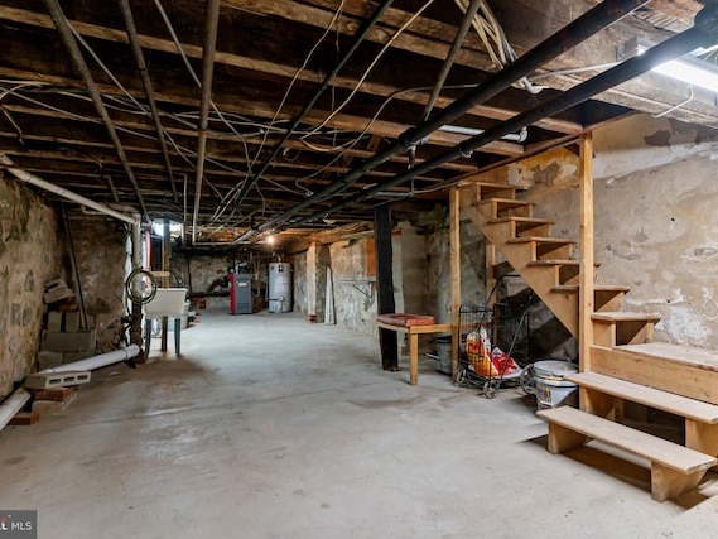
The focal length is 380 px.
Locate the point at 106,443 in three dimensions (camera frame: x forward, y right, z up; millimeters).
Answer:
(2360, -1581, -1090)

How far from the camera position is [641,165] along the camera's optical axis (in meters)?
2.77

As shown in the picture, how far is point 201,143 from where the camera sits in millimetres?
2098

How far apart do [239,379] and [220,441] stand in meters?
1.51

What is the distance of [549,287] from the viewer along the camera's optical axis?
9.71 feet

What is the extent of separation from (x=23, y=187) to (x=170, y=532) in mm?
3323

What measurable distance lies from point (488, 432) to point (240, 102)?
248 cm

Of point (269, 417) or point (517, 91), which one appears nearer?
point (517, 91)

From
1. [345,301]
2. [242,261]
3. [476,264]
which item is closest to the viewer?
[476,264]

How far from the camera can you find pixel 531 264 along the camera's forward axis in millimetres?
3023

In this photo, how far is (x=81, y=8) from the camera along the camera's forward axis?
4.35ft

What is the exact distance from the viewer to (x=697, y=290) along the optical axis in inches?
98.2

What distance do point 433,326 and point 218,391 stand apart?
6.89ft

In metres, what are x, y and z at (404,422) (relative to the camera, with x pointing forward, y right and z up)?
(2.69, 0.32, -1.08)

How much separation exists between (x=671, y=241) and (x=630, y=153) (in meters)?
0.71

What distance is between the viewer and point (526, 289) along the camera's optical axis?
383 centimetres

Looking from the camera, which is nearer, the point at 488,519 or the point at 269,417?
the point at 488,519

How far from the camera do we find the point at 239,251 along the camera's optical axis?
489 inches

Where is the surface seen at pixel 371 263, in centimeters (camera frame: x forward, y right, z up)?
(674, 22, 11)

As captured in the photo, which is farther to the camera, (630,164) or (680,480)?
(630,164)

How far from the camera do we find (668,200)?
2617 mm

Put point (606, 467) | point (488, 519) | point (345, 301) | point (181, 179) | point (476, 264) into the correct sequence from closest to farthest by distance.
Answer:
point (488, 519) → point (606, 467) → point (181, 179) → point (476, 264) → point (345, 301)

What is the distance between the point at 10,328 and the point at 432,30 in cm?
377
